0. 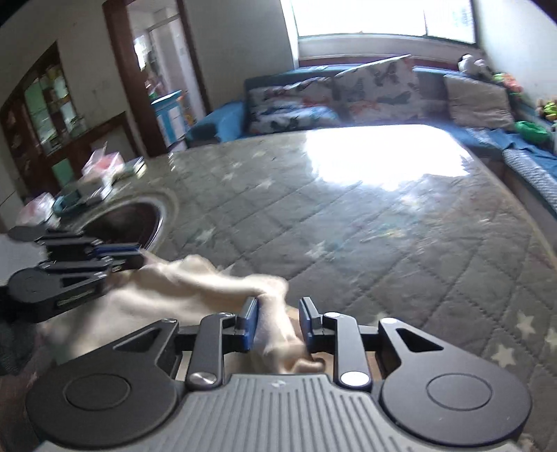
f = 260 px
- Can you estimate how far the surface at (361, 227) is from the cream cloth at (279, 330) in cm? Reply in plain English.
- Just about 14.8 cm.
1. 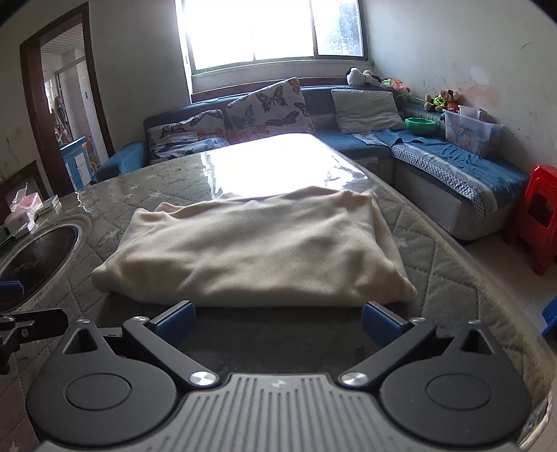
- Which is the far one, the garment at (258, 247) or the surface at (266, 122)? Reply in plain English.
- The surface at (266, 122).
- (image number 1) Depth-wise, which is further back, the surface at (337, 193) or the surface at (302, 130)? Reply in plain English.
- The surface at (302, 130) is more distant.
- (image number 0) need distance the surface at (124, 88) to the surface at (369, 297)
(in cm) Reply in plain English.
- Close to 277.9 cm.
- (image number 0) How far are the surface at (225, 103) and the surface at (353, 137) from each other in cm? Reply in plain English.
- The distance is about 182.6 cm.
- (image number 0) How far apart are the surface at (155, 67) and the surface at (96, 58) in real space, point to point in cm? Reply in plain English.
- About 156.2 cm, straight-line.
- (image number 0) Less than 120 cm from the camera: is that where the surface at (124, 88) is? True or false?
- False.
